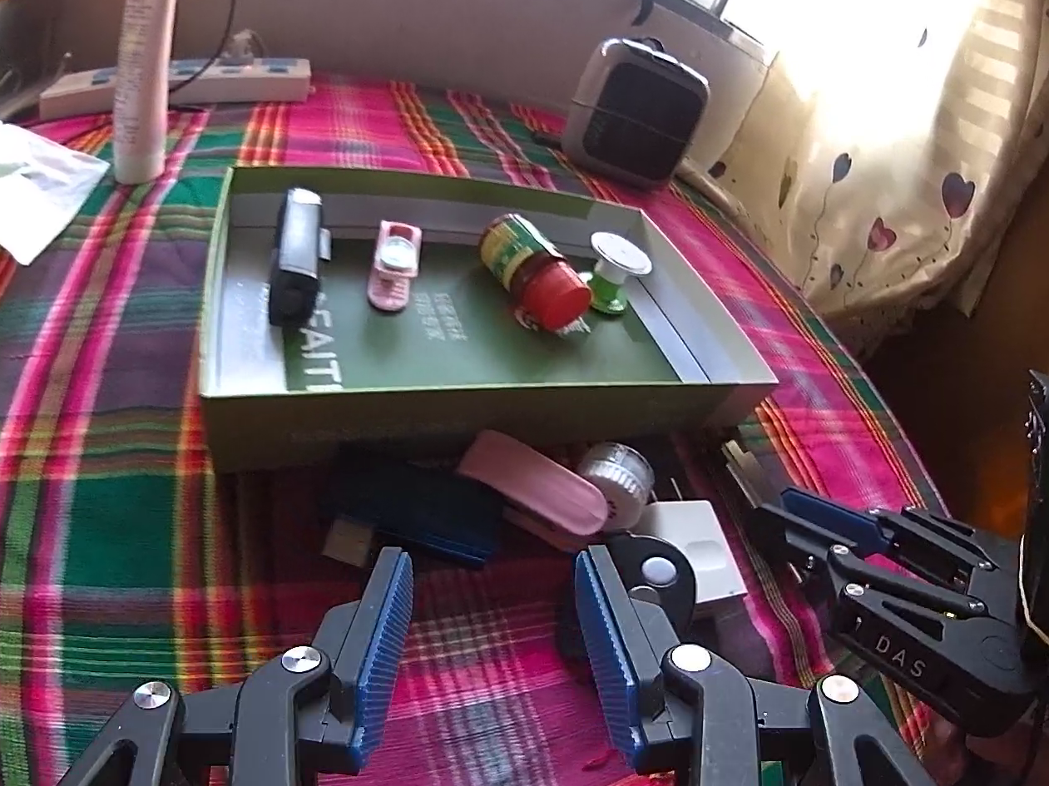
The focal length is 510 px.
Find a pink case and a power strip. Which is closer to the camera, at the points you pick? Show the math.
Pink case: pixel (558, 506), depth ≈ 15.2 cm
Power strip: pixel (267, 78), depth ≈ 32.4 cm
Comparison: 15.2 < 32.4
Closer to the camera: pink case
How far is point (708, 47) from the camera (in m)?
0.49
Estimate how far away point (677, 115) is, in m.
0.37
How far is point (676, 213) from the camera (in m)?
0.43
